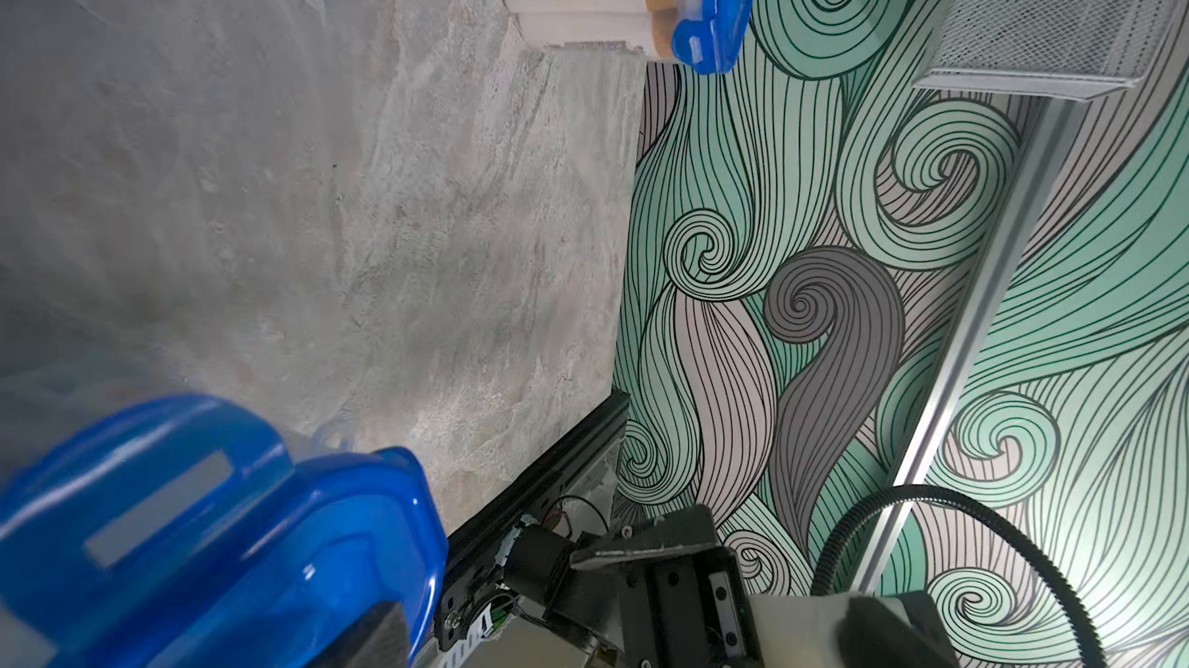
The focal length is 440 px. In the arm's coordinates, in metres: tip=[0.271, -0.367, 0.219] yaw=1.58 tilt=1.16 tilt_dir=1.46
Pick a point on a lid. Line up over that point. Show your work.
Lid: at (709, 35)
Going straight down, the gripper lands at: (114, 378)
Offset right in the image ~ 0.245 m
Offset up in the image ~ 0.102 m
Image right, in the arm's axes = (cos(yaw), sin(yaw)) = (cos(1.58), sin(1.58)) = (-0.009, 1.000)
Image up, in the arm's axes = (-sin(yaw), cos(yaw)) = (-1.000, -0.009)
Move = offset right * image right + offset up * image up = 0.245 * (-0.009, 1.000) + 0.102 * (-1.000, -0.009) = (-0.104, 0.244) m
Target = tip + move = (0.271, -0.367) + (-0.104, 0.244) = (0.167, -0.123) m
Distance to move = sqrt((-0.104)**2 + 0.244**2) = 0.265 m
Lined up already (within 0.02 m)? 0.265 >= 0.02, so no
